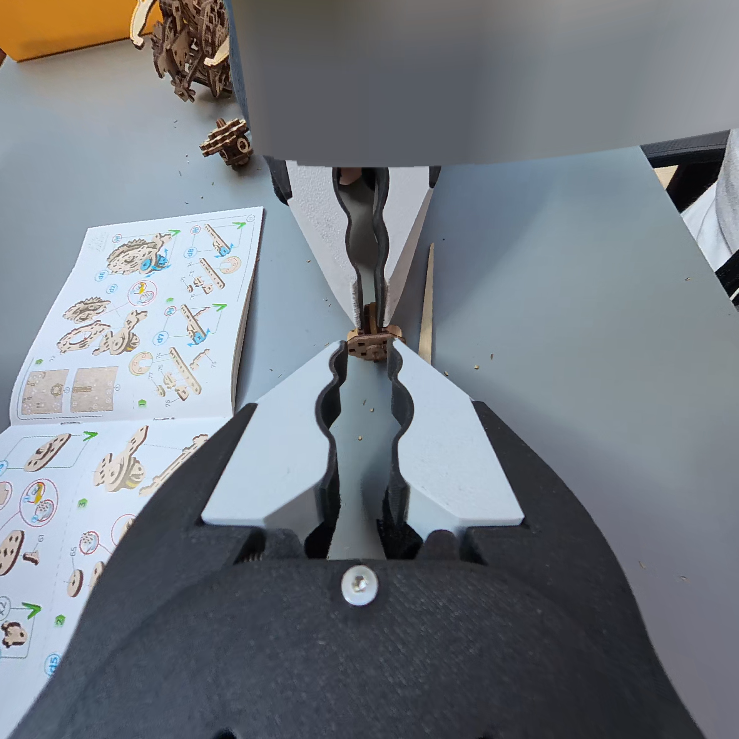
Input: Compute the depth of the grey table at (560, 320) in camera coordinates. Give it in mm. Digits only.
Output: 168
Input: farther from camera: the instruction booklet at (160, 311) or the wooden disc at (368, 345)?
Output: instruction booklet
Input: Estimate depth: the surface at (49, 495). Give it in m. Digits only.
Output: 0.157
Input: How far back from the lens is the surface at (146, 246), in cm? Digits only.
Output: 22.7
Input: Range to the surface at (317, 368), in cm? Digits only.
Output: 11.1
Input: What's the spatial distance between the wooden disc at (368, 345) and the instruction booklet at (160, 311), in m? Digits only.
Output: 0.142
